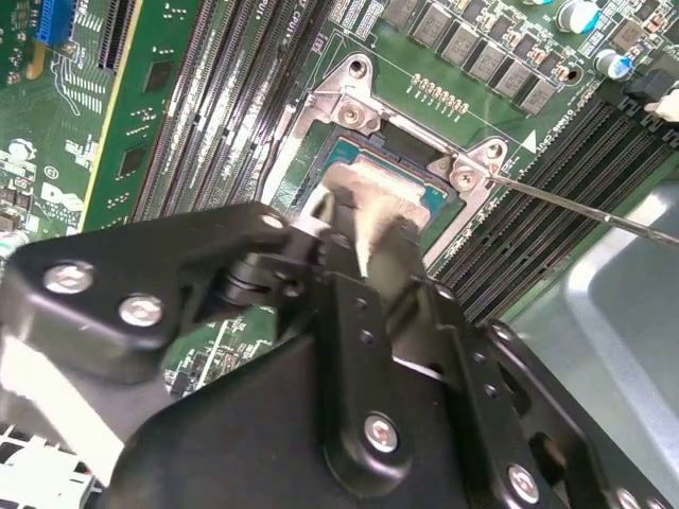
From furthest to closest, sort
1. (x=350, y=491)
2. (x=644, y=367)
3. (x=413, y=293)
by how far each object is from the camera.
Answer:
(x=644, y=367), (x=413, y=293), (x=350, y=491)

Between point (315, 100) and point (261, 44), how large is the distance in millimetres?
23

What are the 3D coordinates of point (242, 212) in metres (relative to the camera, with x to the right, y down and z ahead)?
(-0.024, -0.010, 0.107)

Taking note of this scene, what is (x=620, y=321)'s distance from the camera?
152 millimetres

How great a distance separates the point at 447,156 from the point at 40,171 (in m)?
0.151

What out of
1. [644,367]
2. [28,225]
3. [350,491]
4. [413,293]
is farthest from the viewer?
[28,225]

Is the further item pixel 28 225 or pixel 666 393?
pixel 28 225

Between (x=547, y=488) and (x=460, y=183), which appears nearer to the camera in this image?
(x=547, y=488)

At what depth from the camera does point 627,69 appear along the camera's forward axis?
12.5 cm

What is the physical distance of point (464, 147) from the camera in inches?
5.86

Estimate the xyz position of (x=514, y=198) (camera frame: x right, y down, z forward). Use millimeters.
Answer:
(66, -20, 156)

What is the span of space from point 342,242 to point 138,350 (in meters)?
0.068

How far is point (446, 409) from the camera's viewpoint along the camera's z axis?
83mm

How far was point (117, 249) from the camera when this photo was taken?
74 mm

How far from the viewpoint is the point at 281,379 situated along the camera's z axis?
0.071 metres

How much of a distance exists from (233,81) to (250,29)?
0.055 ft

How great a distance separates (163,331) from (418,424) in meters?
0.047

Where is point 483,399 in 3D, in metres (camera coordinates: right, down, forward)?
(0.028, 0.028, 0.081)

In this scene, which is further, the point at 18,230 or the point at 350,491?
the point at 18,230

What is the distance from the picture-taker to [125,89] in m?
0.110

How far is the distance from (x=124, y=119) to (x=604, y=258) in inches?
7.10

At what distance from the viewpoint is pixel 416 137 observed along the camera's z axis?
0.456 feet

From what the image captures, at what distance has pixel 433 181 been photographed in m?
0.151
